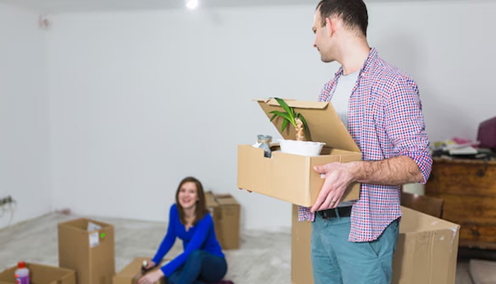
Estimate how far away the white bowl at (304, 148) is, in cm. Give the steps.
Edges: (278, 141), (325, 144)
True span ≈ 13.4 cm
Apparent span = √((325 − 278)² + (144 − 141)²) = 47 px
Focal length ≈ 420 px
Distance from the camera = focal length × true span ÷ apparent span = 420 × 13.4 ÷ 47 = 119.7 cm
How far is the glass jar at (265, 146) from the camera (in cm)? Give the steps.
Edges: (265, 134), (265, 156)
True span ≈ 7.0 cm
Apparent span = 156 − 134 = 22 px
Distance from the camera = focal length × true span ÷ apparent span = 420 × 7.0 ÷ 22 = 133.6 cm
